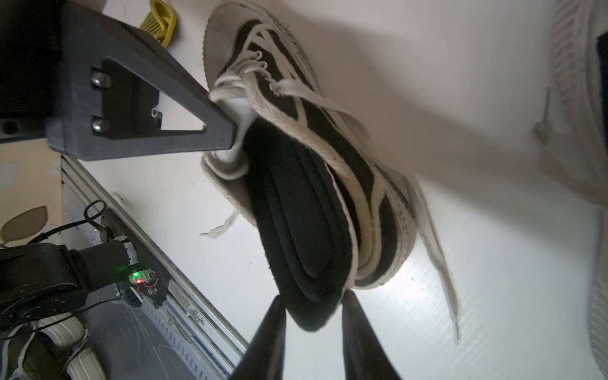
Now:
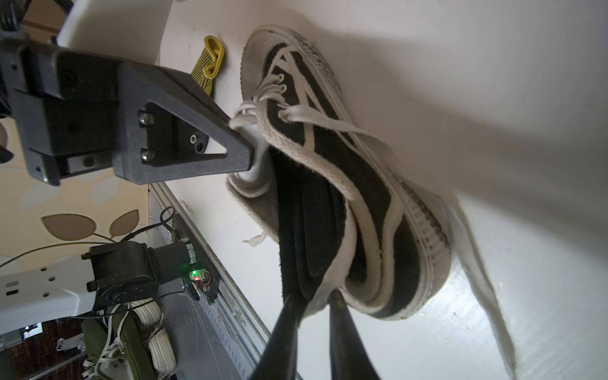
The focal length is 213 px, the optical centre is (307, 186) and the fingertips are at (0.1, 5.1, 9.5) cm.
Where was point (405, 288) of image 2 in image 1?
[386, 255]
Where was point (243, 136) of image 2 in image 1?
[223, 110]
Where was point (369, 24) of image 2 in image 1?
[344, 14]
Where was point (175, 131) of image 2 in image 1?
[136, 100]
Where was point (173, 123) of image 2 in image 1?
[134, 89]
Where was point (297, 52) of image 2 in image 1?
[273, 31]
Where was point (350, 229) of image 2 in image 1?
[342, 201]
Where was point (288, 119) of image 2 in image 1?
[280, 92]
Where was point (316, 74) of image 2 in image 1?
[295, 56]
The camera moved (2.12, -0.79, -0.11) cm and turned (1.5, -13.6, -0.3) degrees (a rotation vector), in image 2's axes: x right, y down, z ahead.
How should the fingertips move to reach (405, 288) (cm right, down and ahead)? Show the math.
Same point in image 1: (386, 255)
Lens distortion: small
Without the rotation = (386, 255) rotated by (-1.5, 13.6, 0.3) degrees = (451, 271)
Shift in x = 451 - 405 = 46 px
Pixels from centre = 451 - 307 = 144 px
Depth = (focal length · move right - pixels from centre · move ahead) / shift = (213 · 2.12 - 144 · (-0.11)) / 46 = (451.56 - (-15.84)) / 46 = 467.4 / 46 = 10.2 cm
Right of the camera ≈ 4.7 cm
Down from the camera ≈ 4.5 cm
Offset = (right, down, depth) - fingertips = (4.7, 4.5, 10.2) - (0.1, 5.1, 9.5) = (4.6, -0.6, 0.7) cm
Between the fingers? maybe
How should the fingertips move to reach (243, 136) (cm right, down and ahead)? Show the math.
Same point in image 1: (223, 110)
Lens distortion: small
Without the rotation = (223, 110) rotated by (-1.5, 13.6, 0.3) degrees = (278, 120)
Shift in x = 278 - 243 = 35 px
Pixels from centre = 278 - 307 = -29 px
Depth = (focal length · move right - pixels from centre · move ahead) / shift = (213 · 2.12 - (-29) · (-0.11)) / 35 = (451.56 - 3.19) / 35 = 448.37 / 35 = 12.8 cm
Right of the camera ≈ -3.9 cm
Down from the camera ≈ -2.8 cm
Offset = (right, down, depth) - fingertips = (-3.9, -2.8, 12.8) - (0.1, 5.1, 9.5) = (-4.0, -7.9, 3.3) cm
Between the fingers? no
